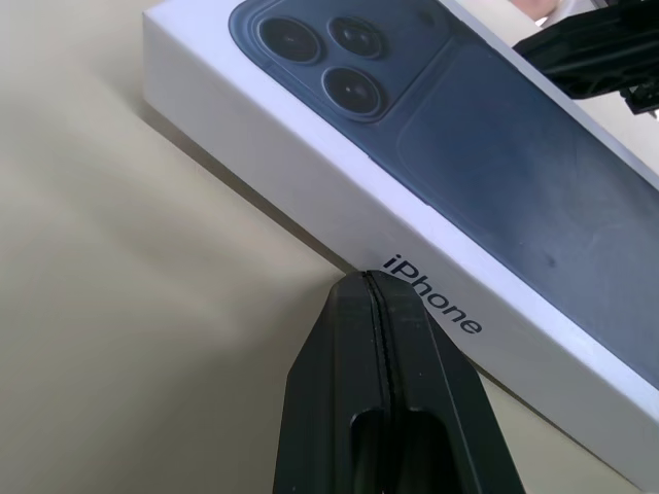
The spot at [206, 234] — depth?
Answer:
Around 9.2 cm.
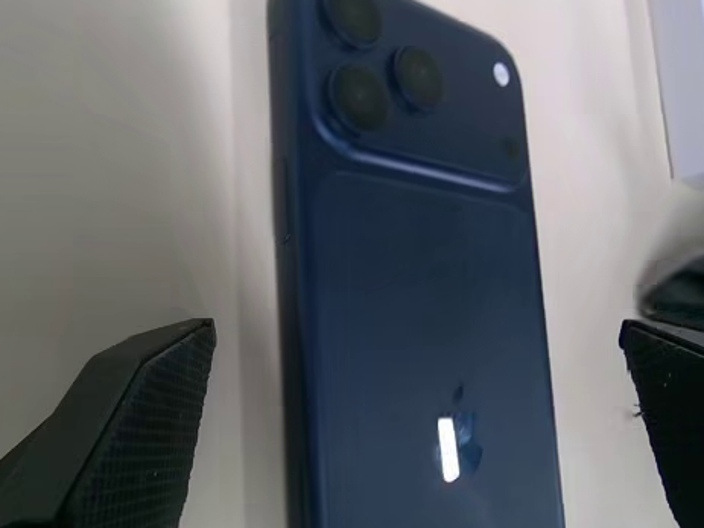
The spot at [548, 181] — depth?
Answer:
Around 17.7 cm.
